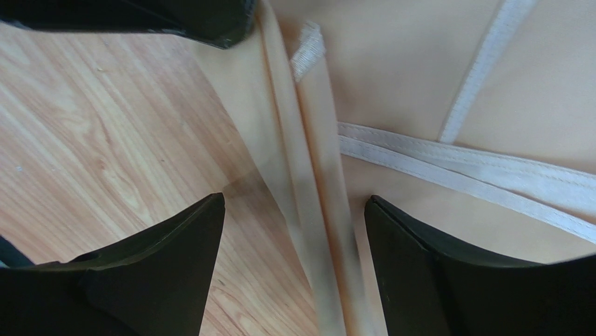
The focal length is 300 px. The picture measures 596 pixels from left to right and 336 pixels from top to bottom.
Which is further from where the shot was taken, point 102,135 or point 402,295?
point 102,135

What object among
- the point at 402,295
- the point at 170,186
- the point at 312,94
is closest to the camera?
the point at 402,295

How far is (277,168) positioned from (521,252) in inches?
5.75

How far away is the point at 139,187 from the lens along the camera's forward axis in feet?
0.509

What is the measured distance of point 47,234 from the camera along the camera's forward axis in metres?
0.163

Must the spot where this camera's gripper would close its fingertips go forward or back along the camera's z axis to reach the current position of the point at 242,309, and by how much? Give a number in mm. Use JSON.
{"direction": "forward", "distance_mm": 33}

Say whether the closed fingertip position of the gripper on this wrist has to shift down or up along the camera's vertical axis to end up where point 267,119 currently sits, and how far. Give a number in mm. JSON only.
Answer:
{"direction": "up", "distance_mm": 38}

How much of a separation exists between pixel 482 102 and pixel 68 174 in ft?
0.686

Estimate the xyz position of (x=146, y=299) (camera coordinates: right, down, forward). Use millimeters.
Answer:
(-37, 33, 75)

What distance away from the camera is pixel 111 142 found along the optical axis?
0.482 ft

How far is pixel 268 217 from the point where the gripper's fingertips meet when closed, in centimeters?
2.1

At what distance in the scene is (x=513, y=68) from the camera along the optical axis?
0.138m

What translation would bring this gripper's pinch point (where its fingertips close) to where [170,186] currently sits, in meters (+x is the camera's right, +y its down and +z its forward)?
(-0.063, -0.007, 0.006)

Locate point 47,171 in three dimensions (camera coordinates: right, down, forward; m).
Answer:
(-0.126, 0.002, 0.151)

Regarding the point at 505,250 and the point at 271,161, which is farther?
the point at 505,250

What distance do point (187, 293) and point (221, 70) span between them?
92mm

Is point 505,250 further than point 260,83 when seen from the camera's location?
Yes

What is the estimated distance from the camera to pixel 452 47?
135 millimetres

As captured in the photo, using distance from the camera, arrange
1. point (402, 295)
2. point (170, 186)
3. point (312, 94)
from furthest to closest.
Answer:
point (170, 186) → point (312, 94) → point (402, 295)

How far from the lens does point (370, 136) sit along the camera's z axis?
0.481 feet

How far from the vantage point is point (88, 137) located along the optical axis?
0.479ft

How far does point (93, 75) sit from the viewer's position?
136 millimetres

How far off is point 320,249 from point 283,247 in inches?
1.36

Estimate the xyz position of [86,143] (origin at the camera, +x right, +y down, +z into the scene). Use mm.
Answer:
(-102, -12, 147)

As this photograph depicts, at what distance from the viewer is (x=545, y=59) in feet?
0.449

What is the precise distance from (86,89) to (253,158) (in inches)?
3.28

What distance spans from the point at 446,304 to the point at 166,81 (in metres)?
0.137
